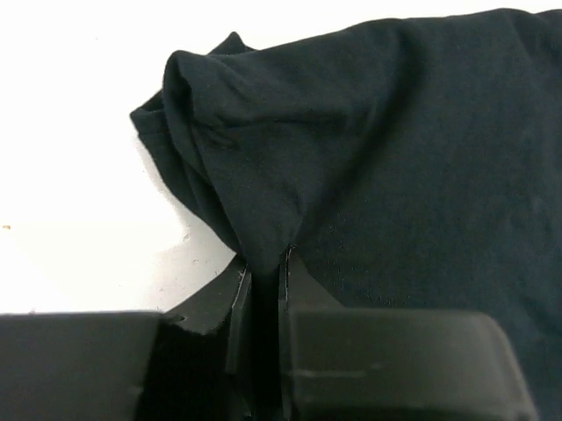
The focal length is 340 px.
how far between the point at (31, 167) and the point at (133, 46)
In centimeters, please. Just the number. 6.2
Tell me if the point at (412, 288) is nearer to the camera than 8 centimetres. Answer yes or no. No
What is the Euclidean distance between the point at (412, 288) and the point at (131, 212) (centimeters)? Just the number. 12.4
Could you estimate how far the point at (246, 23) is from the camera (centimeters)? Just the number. 14.8
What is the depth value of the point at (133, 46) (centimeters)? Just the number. 13.7
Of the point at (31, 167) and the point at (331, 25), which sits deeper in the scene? point at (331, 25)
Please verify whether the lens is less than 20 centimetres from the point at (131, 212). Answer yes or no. Yes
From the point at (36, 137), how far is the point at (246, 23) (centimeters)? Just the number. 9.7
